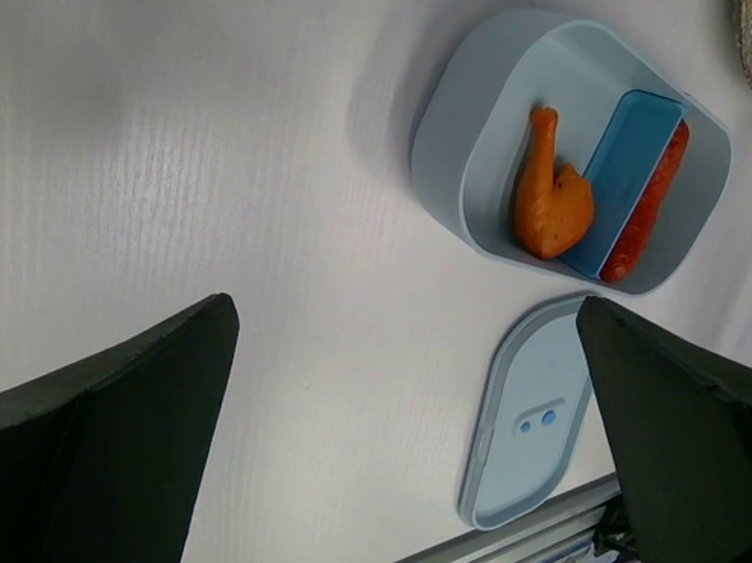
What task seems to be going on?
Packing or unpacking a lunch box
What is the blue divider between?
A drumstick and a sausage
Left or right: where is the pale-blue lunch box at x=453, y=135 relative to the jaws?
The pale-blue lunch box at x=453, y=135? right.
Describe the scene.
An open, pale blue-grey container sits on a light wood-grain table, holding an orange-brown drumstick and a red sausage separated by a blue divider. A matching lid with two small blue spots lies nearby. Two dark gripper fingers reach in from the lower left and right.
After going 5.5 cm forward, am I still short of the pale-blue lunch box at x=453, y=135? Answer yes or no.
Yes
